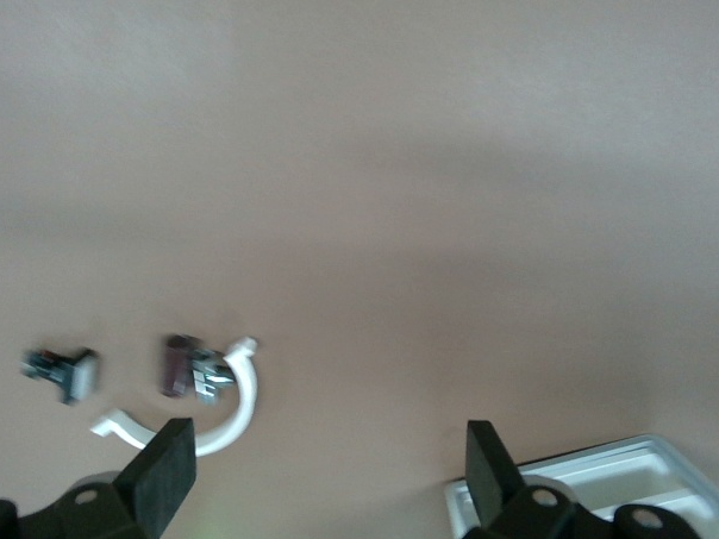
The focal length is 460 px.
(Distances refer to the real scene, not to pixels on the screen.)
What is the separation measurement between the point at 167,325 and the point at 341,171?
240mm

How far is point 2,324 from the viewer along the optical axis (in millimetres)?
460

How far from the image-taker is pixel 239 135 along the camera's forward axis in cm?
42.0

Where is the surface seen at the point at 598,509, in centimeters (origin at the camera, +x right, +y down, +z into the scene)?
(31.0, 31.3, 59.3)

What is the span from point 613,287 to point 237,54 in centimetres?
46.0

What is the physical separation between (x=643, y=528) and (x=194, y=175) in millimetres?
421

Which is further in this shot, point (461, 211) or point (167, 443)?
point (461, 211)

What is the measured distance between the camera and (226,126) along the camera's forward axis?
1.367 ft

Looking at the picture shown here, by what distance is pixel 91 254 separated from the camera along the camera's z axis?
1.458 feet

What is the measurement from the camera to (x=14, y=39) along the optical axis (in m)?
0.377

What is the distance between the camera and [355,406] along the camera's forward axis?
538mm

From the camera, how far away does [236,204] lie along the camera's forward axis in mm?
442

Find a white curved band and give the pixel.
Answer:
(249, 392)

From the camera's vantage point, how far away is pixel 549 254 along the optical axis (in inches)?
19.52

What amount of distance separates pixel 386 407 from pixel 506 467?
439 millimetres

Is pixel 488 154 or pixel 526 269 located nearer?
pixel 488 154

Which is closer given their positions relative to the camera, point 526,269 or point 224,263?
point 224,263

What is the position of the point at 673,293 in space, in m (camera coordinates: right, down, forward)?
(0.364, 0.028, 0.530)
